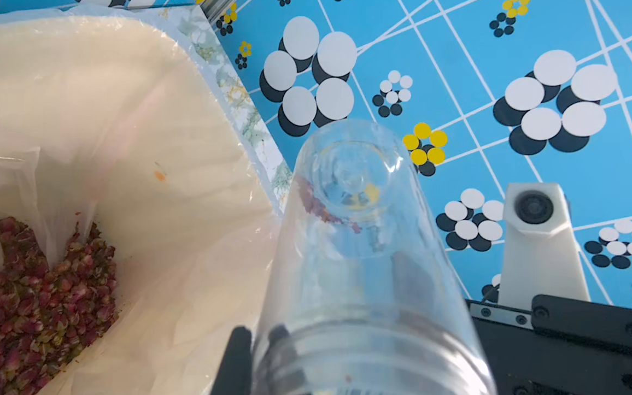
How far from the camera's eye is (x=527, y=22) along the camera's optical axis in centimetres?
55.9

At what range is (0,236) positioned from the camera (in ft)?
0.96

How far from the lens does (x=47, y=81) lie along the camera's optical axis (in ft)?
0.65

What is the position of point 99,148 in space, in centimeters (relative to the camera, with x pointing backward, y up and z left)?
(-30.7, 4.2, 19.9)

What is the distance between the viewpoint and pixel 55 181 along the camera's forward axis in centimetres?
30.5

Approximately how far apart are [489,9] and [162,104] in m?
0.52

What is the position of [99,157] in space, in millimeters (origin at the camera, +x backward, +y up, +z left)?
(-316, 35, 204)

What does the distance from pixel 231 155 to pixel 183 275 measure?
3.70 inches

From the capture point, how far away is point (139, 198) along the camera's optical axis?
0.34m

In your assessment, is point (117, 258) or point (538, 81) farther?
point (538, 81)

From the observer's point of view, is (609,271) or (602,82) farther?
(609,271)

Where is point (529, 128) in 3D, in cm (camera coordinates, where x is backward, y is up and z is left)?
(-62.4, 10.6, -32.0)

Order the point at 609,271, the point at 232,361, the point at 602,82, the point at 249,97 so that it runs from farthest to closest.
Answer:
the point at 249,97 > the point at 609,271 > the point at 602,82 > the point at 232,361

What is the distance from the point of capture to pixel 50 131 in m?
0.25

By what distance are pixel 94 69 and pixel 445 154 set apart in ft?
1.96

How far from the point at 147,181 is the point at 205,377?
0.611 feet

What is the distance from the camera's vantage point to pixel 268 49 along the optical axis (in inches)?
28.84

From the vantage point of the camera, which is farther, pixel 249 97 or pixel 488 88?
pixel 249 97

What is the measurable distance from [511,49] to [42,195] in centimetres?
64.0

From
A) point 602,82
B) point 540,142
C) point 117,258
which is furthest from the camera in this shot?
point 540,142

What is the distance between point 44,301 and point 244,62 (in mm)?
597

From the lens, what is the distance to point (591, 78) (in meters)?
0.56

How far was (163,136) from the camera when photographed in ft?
0.96
